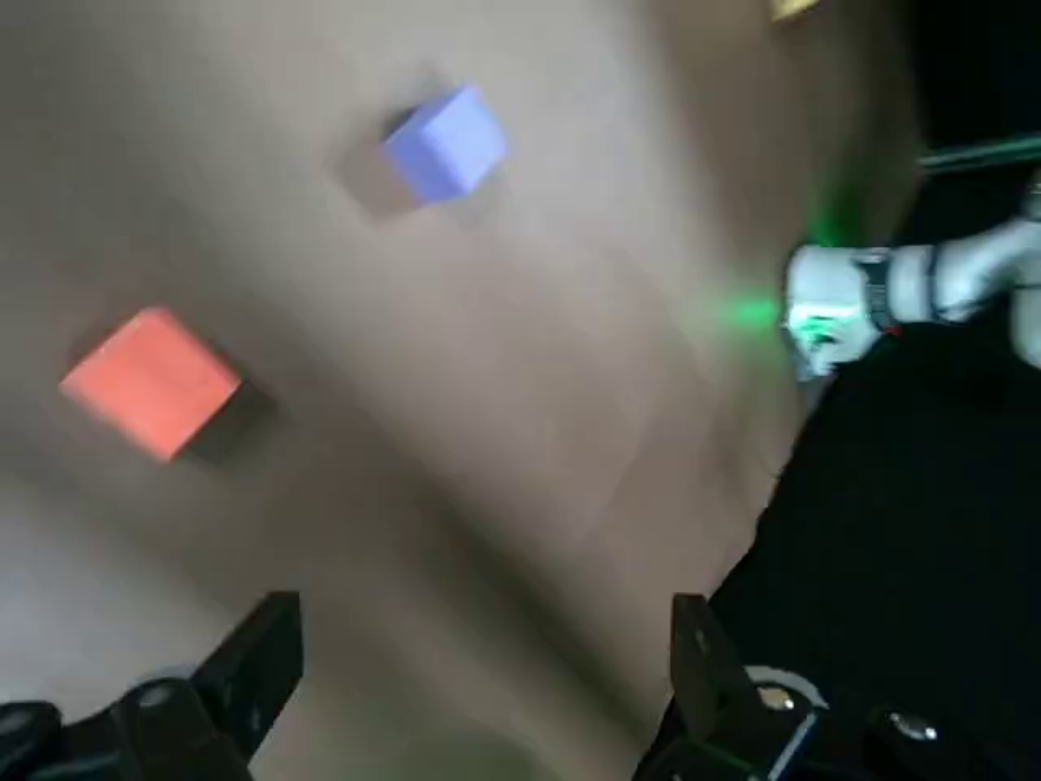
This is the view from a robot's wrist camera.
Operator: Ignore everything else; how wide is the orange block at (152, 379) (centimeters)? Leave out the unit.
Robot: 6.9
Operator: For this image, determine the depth of the orange block at (152, 379). Use centimeters. Leave out the unit.
Robot: 35.5
